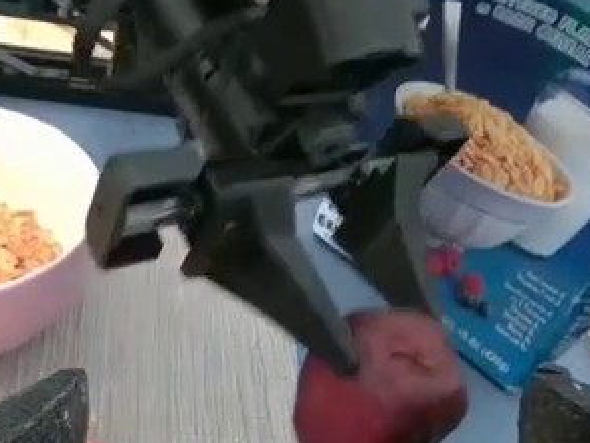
distance camera to the spot at (211,13)	29.4 cm.
3D distance between the spot at (23,65) and the spot at (291,57)	42.5 cm.
depth of the spot at (23,65)	59.3 cm.
the spot at (302,83) camera distance	25.9 cm.
depth at the spot at (552,120)	37.8 cm.
